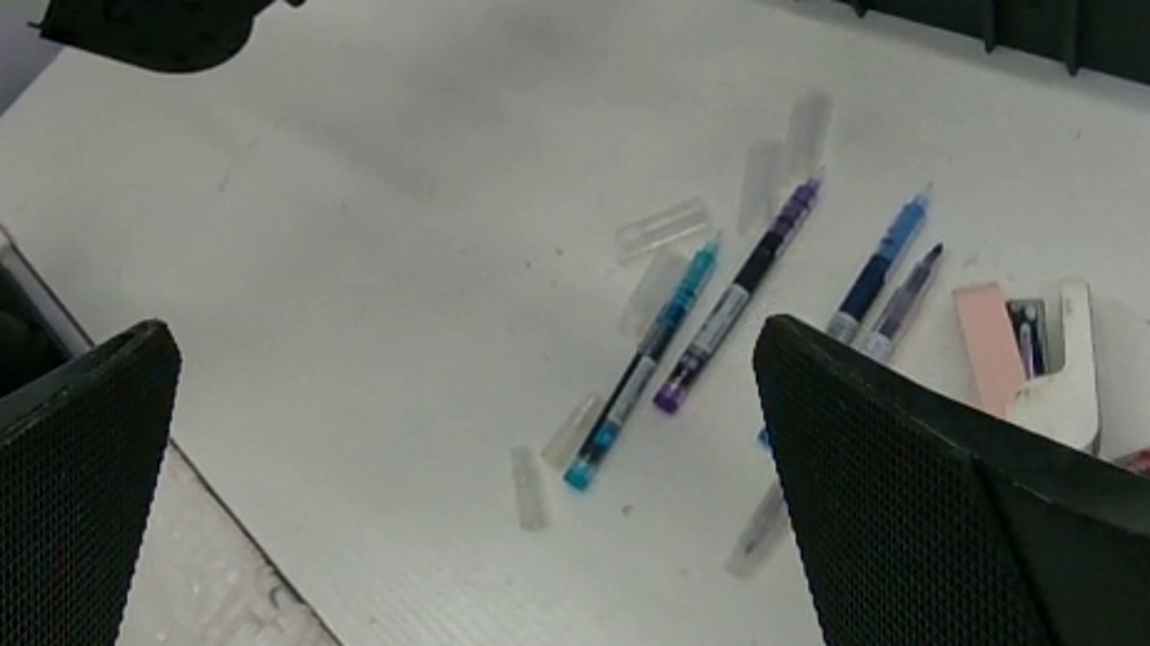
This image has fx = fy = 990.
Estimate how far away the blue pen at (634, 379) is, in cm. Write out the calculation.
Actual span ≈ 11.7 cm
Edge pixels: (574, 485), (715, 241)
Span in pixels = √((715 − 574)² + (485 − 241)²) = 282 px
Distance from the camera = focal length × actual span ÷ span in pixels = 990 × 11.7 ÷ 282 = 41.1 cm
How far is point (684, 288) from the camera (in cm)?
40.8
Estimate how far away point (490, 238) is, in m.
0.474
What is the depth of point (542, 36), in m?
0.529
